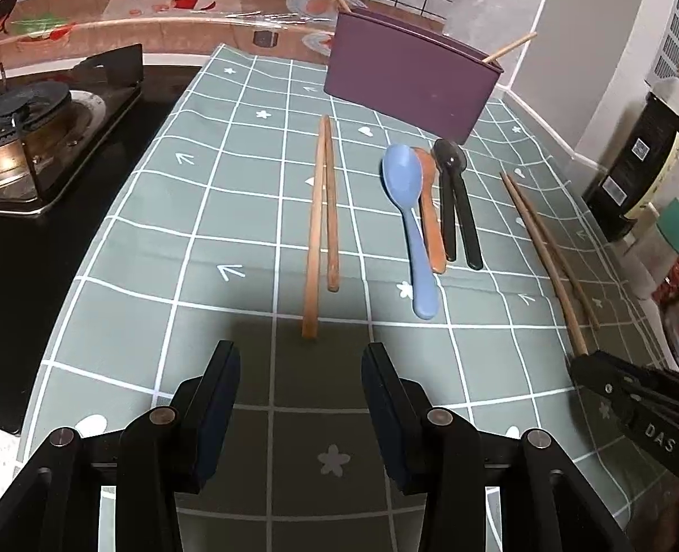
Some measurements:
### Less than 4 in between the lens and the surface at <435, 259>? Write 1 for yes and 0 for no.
0

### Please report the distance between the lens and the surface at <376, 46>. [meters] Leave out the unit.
0.309

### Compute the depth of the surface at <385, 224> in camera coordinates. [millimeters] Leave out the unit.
237

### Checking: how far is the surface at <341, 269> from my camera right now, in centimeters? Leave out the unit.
19.9

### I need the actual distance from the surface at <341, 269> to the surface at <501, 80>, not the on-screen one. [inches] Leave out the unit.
19.4

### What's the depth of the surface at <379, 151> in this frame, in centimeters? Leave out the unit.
30.2

